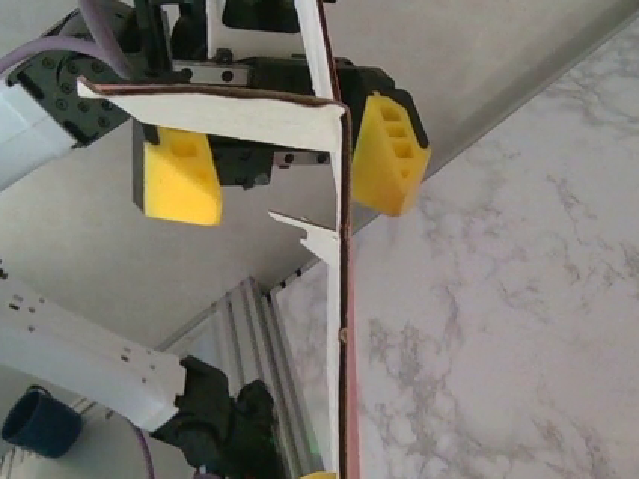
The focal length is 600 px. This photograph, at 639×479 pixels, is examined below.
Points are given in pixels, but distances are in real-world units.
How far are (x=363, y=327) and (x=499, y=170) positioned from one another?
254 millimetres

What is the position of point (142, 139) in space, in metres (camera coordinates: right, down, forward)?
(-0.072, -0.041, 0.248)

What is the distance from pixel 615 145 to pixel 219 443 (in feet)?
1.728

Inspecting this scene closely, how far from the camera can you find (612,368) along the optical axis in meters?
0.483

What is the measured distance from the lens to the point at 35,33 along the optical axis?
675 mm

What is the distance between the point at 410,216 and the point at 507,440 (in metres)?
0.347

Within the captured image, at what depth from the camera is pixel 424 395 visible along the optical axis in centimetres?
58.2

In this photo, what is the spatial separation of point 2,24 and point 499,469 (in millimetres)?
676

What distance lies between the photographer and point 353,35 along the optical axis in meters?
0.759

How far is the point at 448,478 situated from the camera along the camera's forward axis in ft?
1.671

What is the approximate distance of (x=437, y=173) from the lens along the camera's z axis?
31.43 inches

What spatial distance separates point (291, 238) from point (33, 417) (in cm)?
46.5

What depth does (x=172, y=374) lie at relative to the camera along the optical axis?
580 mm

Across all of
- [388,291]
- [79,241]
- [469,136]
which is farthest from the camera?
[469,136]

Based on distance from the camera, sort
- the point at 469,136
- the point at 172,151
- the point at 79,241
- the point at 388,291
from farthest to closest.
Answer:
the point at 469,136, the point at 79,241, the point at 388,291, the point at 172,151

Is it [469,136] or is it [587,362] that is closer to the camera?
[587,362]

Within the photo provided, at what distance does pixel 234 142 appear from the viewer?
0.320 metres

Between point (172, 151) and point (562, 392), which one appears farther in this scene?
point (562, 392)

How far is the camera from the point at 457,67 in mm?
815

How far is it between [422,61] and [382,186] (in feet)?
1.831

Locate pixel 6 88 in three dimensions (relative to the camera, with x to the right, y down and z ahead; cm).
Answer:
(-18.3, -8.8, 35.9)

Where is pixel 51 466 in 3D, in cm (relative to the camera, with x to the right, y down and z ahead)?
(-42.4, 35.9, 92.5)

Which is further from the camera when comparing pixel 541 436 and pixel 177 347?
pixel 177 347
